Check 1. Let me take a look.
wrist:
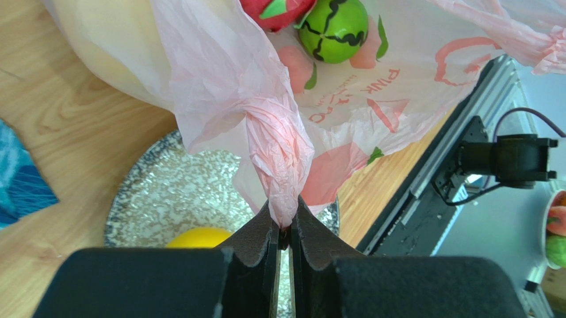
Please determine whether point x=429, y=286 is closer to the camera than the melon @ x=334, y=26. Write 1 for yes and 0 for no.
1

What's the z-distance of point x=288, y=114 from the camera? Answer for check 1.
roughly 0.121m

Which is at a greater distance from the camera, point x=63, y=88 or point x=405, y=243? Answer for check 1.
point x=405, y=243

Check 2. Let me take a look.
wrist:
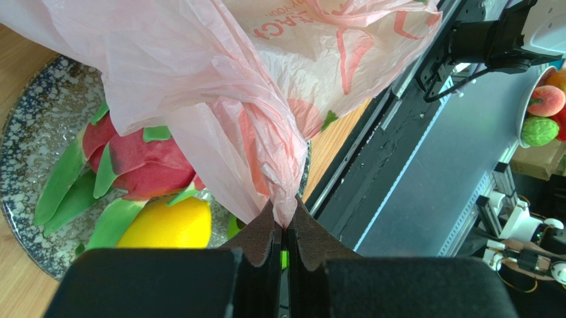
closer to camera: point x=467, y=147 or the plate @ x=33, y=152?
the plate @ x=33, y=152

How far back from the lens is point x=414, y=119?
roughly 0.486m

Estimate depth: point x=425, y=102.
roughly 0.491m

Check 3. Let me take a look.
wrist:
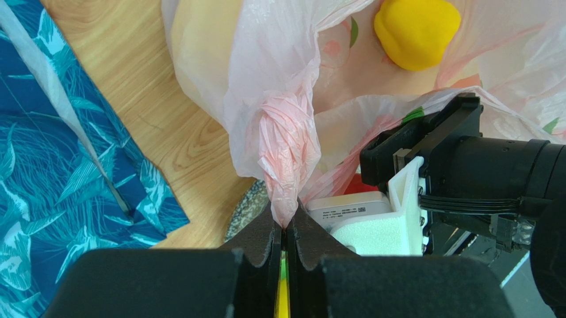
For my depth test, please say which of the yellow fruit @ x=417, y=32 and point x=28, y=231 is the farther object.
the yellow fruit @ x=417, y=32

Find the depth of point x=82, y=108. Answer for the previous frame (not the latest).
roughly 0.216m

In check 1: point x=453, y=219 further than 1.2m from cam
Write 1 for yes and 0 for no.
0

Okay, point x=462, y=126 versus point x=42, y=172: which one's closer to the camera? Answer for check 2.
point x=42, y=172

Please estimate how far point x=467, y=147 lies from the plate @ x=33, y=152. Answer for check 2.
roughly 0.732m

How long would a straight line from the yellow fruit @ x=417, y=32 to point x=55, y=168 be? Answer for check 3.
roughly 0.393m

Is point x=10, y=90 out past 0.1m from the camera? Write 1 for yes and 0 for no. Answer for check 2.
1

